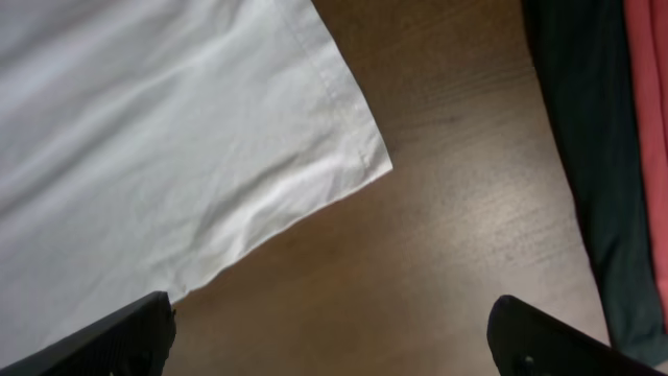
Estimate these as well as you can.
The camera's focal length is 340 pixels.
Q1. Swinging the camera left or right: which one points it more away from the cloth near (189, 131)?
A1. right

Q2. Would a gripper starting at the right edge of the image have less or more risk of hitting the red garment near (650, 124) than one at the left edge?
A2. more

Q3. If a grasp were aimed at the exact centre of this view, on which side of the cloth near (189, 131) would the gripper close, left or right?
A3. right

